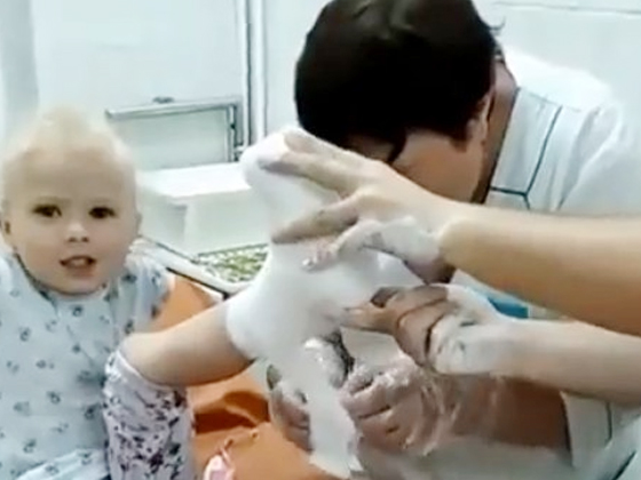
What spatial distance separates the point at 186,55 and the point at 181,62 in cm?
2

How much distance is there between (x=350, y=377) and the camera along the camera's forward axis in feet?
3.84

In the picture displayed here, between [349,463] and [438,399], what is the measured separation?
138mm

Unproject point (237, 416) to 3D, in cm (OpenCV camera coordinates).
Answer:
(-13, 27, 183)

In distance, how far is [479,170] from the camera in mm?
1144

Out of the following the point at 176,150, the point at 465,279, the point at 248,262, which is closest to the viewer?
the point at 465,279

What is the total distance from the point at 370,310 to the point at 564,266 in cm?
35

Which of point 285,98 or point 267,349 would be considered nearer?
point 267,349

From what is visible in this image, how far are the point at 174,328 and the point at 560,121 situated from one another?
0.47 meters

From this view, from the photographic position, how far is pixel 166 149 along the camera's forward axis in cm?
262

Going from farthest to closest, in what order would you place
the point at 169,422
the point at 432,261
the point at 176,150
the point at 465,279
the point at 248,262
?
the point at 176,150, the point at 248,262, the point at 169,422, the point at 465,279, the point at 432,261

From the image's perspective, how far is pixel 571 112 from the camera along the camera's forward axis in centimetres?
122

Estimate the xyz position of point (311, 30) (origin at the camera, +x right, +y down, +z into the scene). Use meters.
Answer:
(-0.01, -0.19, 1.10)

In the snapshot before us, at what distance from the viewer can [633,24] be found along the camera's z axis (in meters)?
1.57

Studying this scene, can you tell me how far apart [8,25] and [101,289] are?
1306mm

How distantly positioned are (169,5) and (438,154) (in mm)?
1645

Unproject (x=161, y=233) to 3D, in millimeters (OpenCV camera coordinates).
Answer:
(-304, -12, 2279)

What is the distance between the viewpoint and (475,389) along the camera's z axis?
3.83 feet

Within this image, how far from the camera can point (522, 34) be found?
5.73ft

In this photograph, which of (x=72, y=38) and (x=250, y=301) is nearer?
(x=250, y=301)

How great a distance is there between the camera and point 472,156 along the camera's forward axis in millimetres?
1107

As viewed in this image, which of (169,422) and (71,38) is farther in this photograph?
(71,38)

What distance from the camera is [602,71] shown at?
162 centimetres
